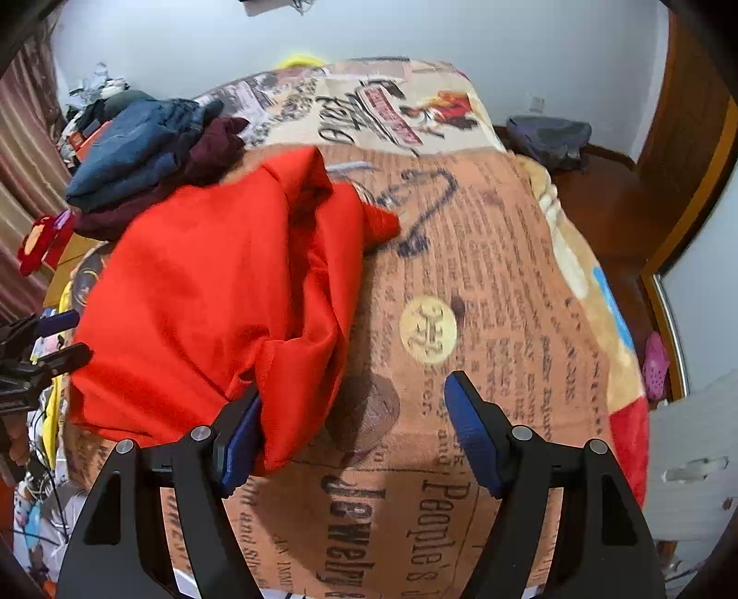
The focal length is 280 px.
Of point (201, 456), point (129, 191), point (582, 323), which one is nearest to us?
point (201, 456)

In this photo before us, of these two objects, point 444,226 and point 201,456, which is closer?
point 201,456

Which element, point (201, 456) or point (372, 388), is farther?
point (372, 388)

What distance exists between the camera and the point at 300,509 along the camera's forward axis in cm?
11.3

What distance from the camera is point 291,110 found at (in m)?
0.49

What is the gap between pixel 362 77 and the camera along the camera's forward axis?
0.51 metres

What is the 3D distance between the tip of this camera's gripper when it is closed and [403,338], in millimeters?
35

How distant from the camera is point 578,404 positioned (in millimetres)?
130

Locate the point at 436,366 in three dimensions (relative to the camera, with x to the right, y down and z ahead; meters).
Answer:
(0.039, 0.032, 0.140)

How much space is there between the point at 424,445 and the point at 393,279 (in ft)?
0.33

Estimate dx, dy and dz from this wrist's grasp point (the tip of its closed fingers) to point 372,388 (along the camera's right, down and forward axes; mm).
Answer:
(5, 5, 8)

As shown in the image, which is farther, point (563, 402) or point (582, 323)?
point (582, 323)

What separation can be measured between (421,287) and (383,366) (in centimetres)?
5.6

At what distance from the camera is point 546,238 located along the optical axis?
0.23 m

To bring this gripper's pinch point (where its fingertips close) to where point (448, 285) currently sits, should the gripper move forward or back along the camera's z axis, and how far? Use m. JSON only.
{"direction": "forward", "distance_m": 0.038}

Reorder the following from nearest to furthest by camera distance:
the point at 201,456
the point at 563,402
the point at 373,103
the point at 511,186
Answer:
the point at 201,456 → the point at 563,402 → the point at 511,186 → the point at 373,103

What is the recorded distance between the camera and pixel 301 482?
0.12m

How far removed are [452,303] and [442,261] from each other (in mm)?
36

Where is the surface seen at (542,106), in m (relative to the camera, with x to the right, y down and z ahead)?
(1.016, -1.101, 1.040)

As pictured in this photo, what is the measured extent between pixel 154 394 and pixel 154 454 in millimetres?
66

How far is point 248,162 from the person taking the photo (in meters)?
0.35

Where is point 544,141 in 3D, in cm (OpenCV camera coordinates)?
(85.4, -75.8, 94.9)

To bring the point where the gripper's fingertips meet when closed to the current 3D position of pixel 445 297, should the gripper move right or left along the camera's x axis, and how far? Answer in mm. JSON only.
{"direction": "right", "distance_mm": 50}

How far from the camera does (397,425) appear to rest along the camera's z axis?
12.8cm

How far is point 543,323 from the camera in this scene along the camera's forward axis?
6.09 inches

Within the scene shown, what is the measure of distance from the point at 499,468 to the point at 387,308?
112 mm

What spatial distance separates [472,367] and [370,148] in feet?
1.15
